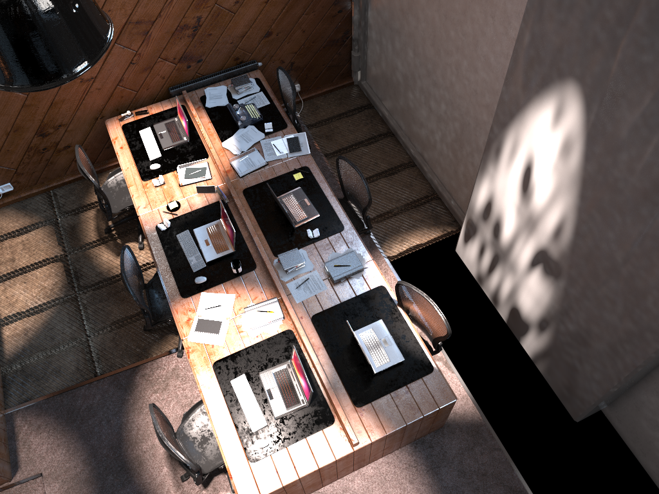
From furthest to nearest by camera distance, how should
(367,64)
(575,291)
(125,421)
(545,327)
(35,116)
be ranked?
(367,64) > (35,116) > (125,421) > (545,327) > (575,291)

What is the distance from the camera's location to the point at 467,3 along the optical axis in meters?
4.49

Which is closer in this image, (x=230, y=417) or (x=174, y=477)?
(x=230, y=417)

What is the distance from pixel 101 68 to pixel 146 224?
5.57 ft

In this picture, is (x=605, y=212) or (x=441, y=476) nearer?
(x=605, y=212)

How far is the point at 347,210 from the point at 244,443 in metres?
2.44

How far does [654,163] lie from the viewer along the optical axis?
9.68 ft

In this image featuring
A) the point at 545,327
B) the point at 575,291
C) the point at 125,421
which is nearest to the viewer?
the point at 575,291

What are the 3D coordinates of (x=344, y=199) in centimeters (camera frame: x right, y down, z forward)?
(15, -48, 571)

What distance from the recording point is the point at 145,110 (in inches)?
235

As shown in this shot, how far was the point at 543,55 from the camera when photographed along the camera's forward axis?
11.2 feet

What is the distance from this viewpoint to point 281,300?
476cm

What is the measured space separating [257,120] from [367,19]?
176cm

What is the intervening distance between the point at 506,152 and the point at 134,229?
155 inches

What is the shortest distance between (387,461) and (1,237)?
4.63 meters

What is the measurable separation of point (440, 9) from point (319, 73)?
2.29 meters

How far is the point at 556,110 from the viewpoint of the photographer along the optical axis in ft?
11.5

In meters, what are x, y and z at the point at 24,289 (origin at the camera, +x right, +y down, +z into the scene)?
(-3.07, 0.43, 5.76)

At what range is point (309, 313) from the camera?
4692 mm

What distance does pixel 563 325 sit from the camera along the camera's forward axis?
4.36m

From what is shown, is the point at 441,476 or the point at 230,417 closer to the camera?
the point at 230,417

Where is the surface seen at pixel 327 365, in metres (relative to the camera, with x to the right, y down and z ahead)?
(-0.01, 0.92, 4.45)

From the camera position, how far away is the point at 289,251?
491 cm
